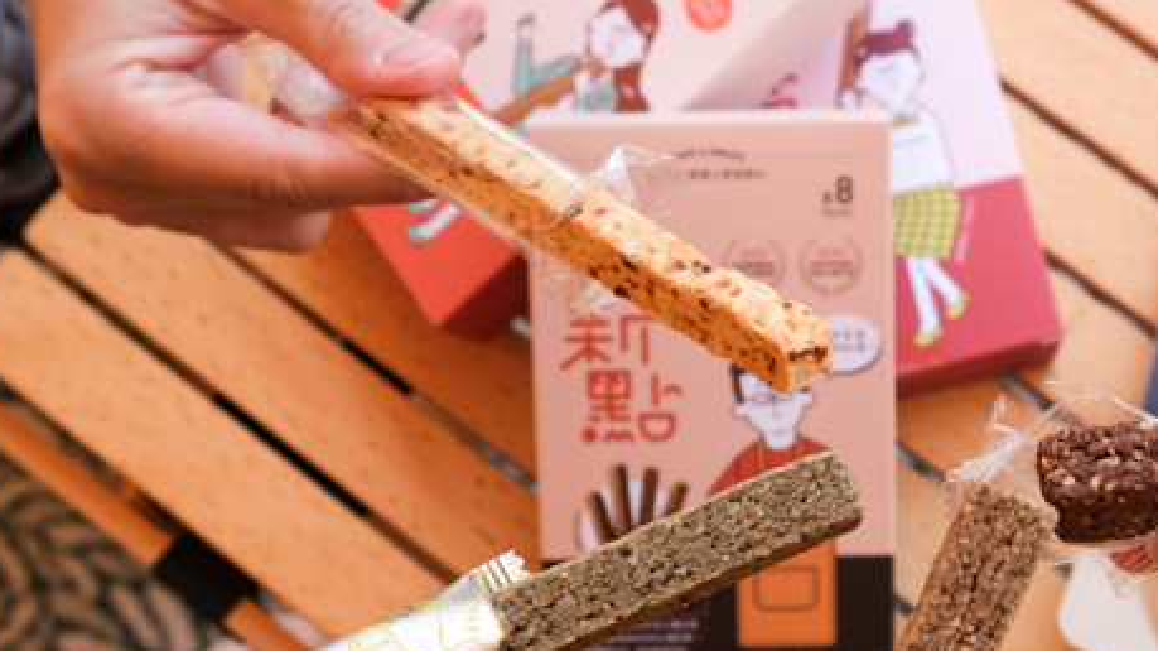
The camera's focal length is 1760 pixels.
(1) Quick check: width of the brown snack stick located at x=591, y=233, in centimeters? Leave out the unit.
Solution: 1.6
